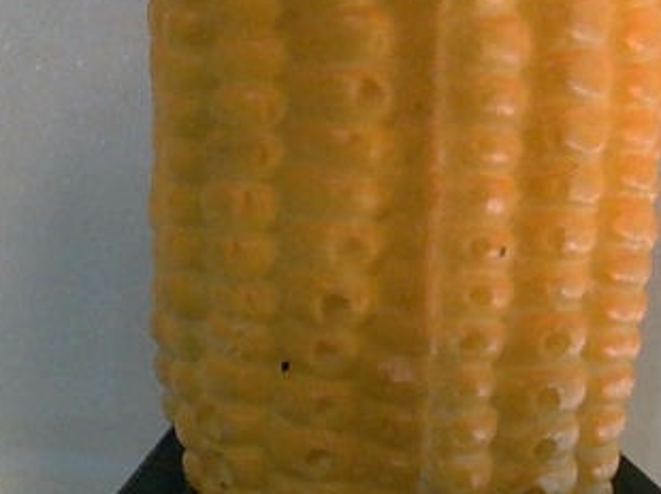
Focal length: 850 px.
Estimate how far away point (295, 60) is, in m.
0.065
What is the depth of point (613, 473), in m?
0.074
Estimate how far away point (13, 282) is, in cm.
12.0
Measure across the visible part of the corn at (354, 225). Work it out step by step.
Real span ~ 4.2 cm
Opposite edges: (152, 225), (657, 225)
Span in pixels = 657 - 152 = 505 px
